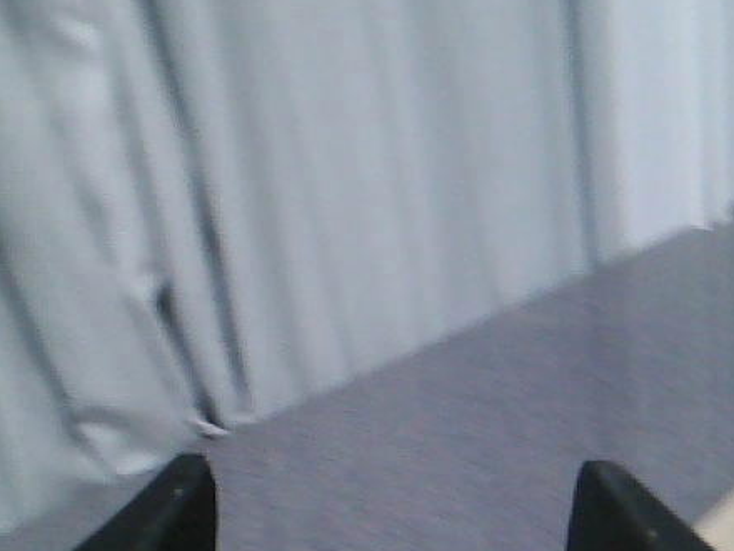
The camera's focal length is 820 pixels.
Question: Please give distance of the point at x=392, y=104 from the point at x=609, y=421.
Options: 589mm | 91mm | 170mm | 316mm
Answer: 316mm

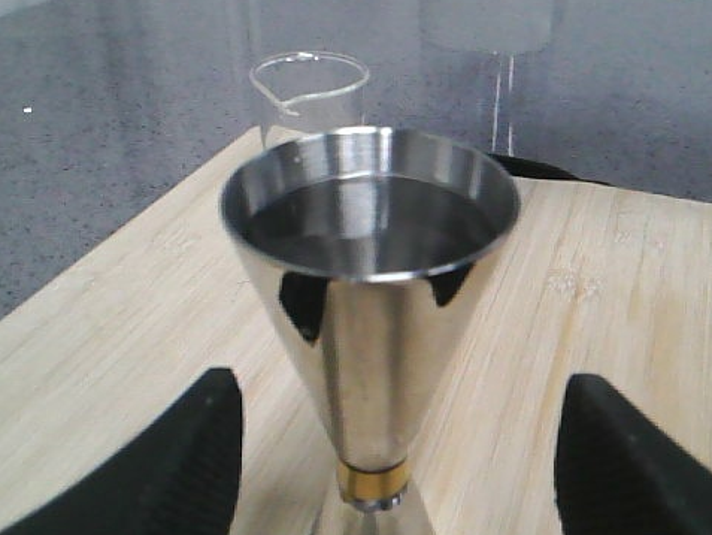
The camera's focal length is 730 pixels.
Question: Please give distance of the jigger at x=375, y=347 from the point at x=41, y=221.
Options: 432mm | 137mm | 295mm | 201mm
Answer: 295mm

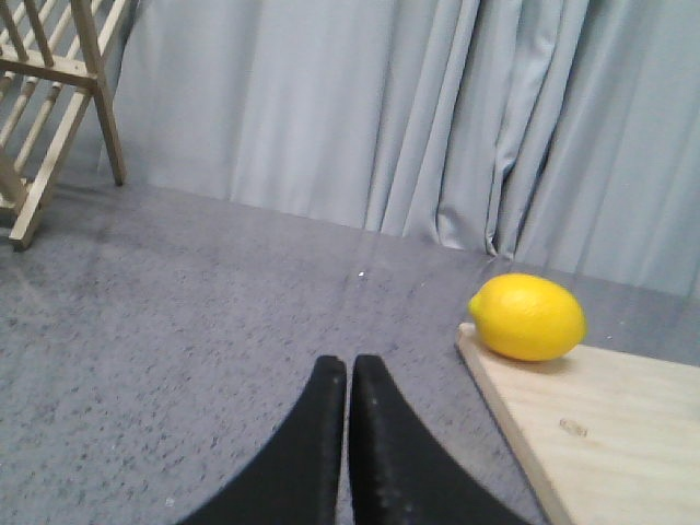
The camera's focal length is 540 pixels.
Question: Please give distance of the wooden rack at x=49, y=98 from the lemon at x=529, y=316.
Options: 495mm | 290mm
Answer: 495mm

